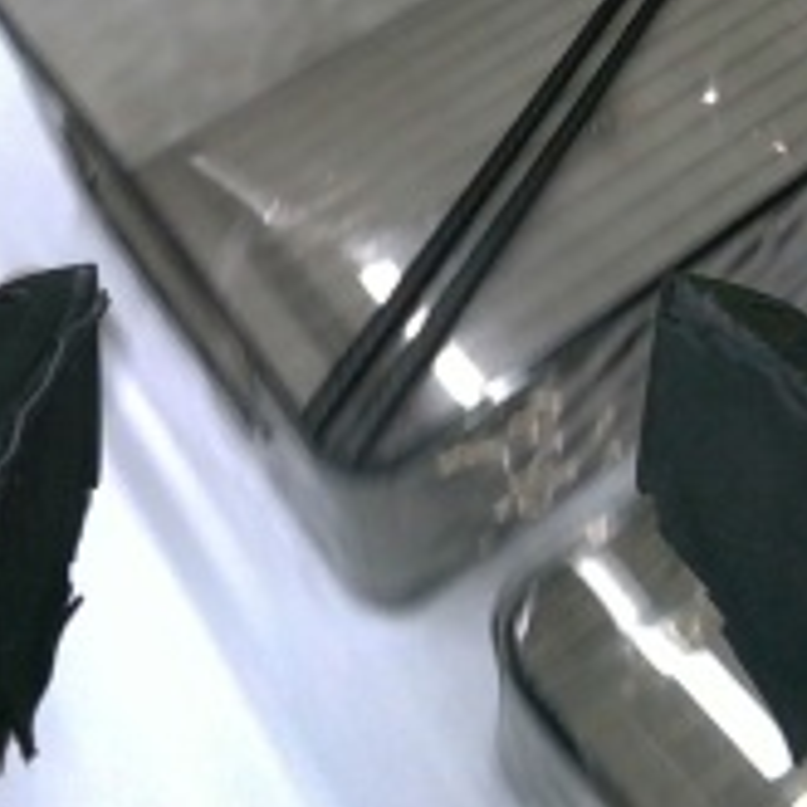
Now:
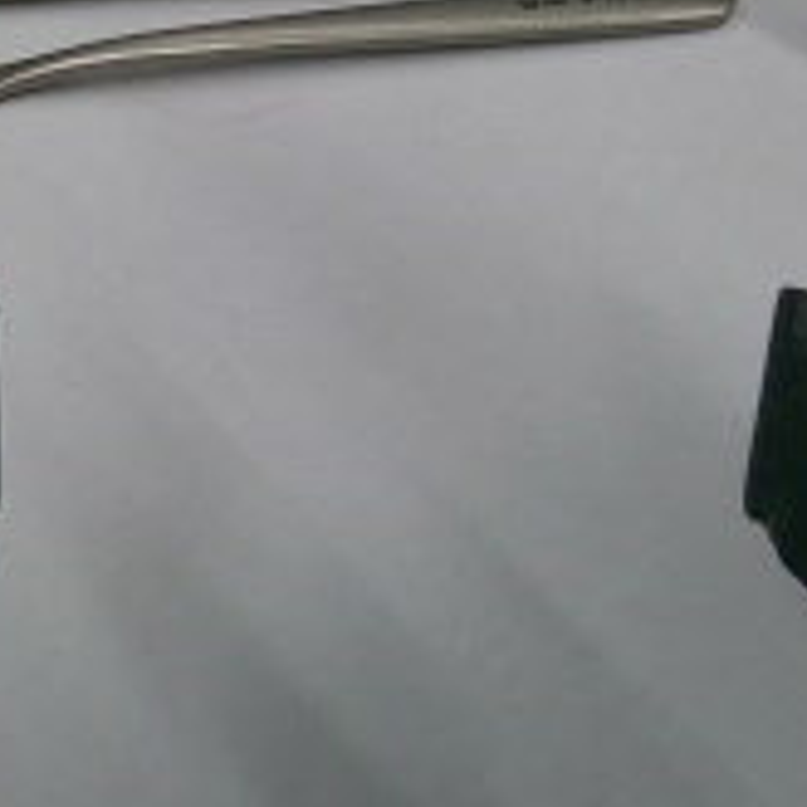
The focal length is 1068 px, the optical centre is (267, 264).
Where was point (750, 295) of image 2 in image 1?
out of view
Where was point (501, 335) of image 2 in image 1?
out of view
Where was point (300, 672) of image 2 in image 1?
out of view
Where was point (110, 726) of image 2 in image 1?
out of view
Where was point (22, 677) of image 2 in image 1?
out of view
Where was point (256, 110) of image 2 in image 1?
out of view
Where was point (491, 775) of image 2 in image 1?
out of view
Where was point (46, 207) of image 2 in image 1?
out of view
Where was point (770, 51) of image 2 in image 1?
out of view
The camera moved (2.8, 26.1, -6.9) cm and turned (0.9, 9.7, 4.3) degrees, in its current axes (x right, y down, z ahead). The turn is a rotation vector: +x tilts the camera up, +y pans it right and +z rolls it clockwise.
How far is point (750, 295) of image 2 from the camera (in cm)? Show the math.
Same point in image 1: out of view, so can't triangulate
Depth by eye ≈ 15.0 cm
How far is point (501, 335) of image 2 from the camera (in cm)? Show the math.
Same point in image 1: out of view, so can't triangulate
Depth by eye ≈ 14.9 cm
